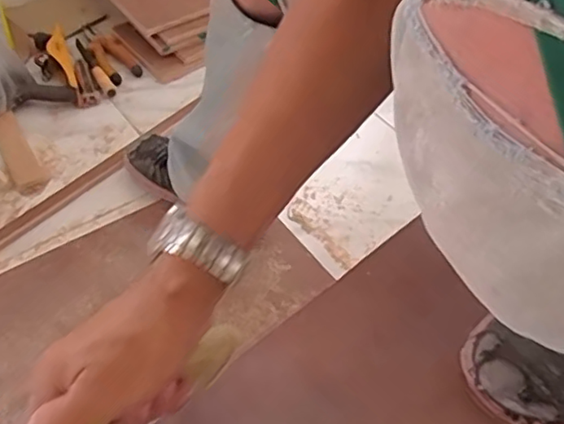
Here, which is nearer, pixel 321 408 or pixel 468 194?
pixel 468 194

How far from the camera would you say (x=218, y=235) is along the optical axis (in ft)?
1.17

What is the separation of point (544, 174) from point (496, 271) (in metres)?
0.04

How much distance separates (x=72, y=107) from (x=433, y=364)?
0.87m

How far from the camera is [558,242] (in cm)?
17.1

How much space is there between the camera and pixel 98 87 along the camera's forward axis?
1.16 meters

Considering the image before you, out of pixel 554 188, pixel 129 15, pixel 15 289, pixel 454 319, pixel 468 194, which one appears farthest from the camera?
pixel 129 15

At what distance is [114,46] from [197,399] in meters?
0.98

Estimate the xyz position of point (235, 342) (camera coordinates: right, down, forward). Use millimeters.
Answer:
(-35, 92, 436)

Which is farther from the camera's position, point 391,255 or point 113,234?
point 113,234

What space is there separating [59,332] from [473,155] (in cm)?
75.8

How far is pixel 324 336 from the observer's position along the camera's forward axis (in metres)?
0.49

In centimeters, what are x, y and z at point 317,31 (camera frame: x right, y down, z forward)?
(1.9, -10.5, 36.0)

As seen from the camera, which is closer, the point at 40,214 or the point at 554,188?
the point at 554,188

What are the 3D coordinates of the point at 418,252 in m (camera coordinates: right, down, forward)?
(0.116, 0.035, 0.548)

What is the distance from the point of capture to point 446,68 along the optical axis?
182 millimetres

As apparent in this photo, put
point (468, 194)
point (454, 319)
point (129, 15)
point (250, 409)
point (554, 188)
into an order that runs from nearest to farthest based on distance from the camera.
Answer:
point (554, 188) < point (468, 194) < point (250, 409) < point (454, 319) < point (129, 15)

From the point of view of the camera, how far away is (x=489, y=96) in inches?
6.74

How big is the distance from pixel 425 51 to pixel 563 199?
5.9cm

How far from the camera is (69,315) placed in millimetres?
837

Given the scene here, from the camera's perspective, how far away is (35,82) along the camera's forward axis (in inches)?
44.06

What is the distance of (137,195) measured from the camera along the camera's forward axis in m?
1.01
